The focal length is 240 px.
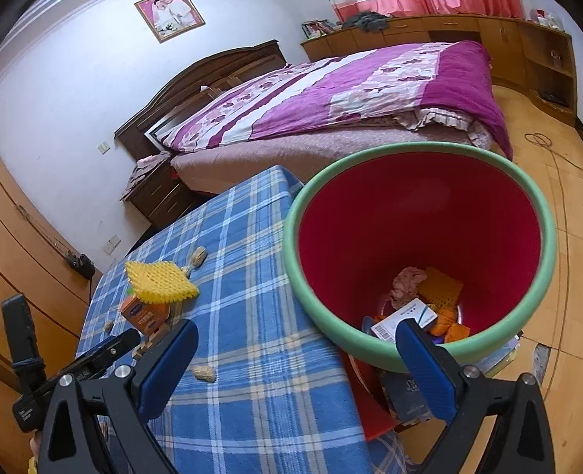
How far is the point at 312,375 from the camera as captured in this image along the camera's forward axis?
15.7 cm

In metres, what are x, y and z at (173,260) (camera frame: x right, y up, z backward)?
(-0.197, -0.037, -0.367)

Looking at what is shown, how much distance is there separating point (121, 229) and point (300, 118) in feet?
5.959

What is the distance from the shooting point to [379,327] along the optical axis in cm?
30.0

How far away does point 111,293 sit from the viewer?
0.413m

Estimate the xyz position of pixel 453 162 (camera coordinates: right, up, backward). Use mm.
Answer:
(183, 88, -220)

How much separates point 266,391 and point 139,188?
179.8cm

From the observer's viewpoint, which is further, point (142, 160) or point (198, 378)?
point (142, 160)

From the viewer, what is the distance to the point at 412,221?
30.8 centimetres

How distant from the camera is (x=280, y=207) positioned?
0.324 m

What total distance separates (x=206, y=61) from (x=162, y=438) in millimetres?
2644

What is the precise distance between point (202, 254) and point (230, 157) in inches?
32.46

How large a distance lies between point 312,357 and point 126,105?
7.591 feet

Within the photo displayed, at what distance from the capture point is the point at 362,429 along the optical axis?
0.120 metres

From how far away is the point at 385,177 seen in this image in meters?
0.274

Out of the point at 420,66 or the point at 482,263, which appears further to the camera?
the point at 420,66

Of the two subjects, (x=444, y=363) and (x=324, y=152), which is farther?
(x=324, y=152)

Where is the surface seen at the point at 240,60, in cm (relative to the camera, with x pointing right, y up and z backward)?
(-55.1, 191.2, -203.8)

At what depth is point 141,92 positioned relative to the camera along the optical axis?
1535 millimetres

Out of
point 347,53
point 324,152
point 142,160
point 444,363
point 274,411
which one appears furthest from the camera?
point 347,53

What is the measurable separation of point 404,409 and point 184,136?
1956 mm

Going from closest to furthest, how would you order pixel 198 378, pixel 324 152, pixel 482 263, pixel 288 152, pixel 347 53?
pixel 198 378, pixel 482 263, pixel 324 152, pixel 288 152, pixel 347 53

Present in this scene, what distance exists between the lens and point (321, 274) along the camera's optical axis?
254mm
